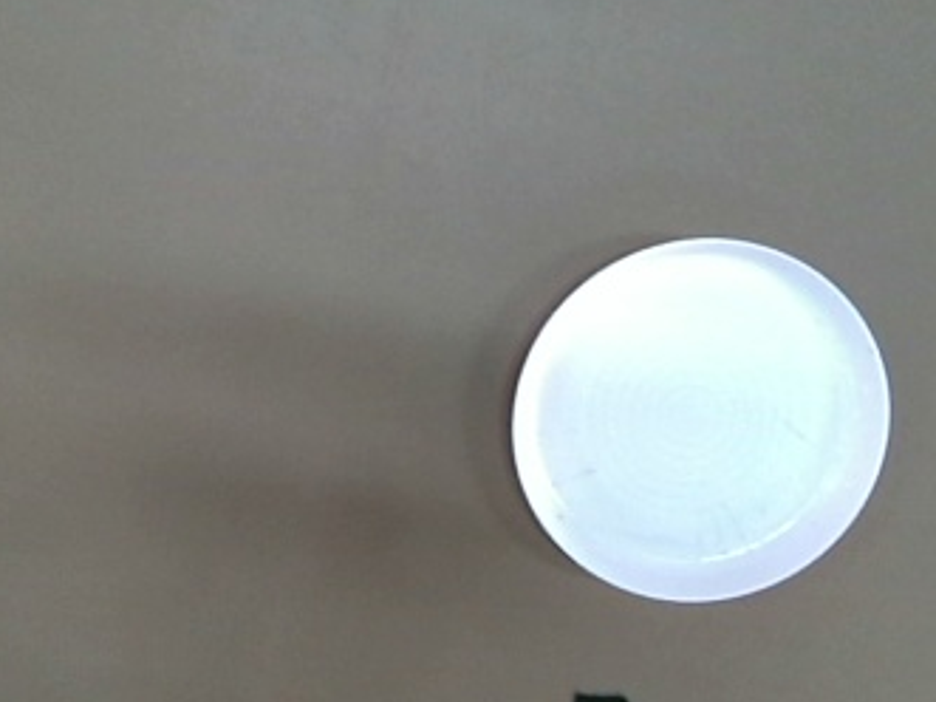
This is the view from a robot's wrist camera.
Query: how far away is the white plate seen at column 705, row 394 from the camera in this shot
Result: Close to 553 mm.
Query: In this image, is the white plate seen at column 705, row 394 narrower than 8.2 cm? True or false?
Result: false
